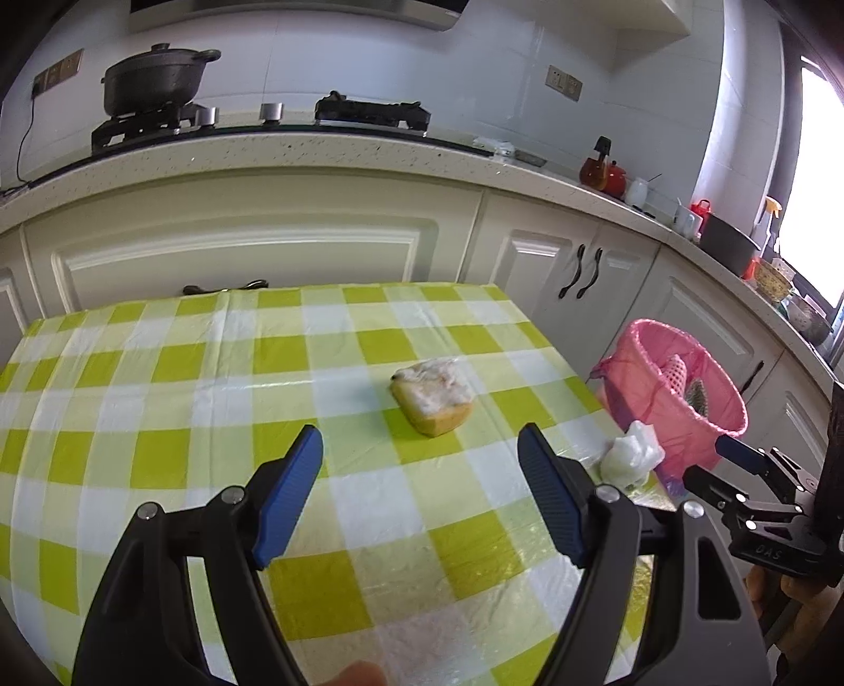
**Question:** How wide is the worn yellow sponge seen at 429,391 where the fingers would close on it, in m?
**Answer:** 0.059 m

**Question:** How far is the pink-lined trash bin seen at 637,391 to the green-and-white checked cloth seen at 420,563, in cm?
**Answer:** 30.5 cm

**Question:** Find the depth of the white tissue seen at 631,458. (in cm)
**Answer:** 22.7 cm

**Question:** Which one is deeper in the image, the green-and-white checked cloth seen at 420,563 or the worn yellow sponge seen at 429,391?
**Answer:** the worn yellow sponge

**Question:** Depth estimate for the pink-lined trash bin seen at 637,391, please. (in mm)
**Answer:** 321 mm

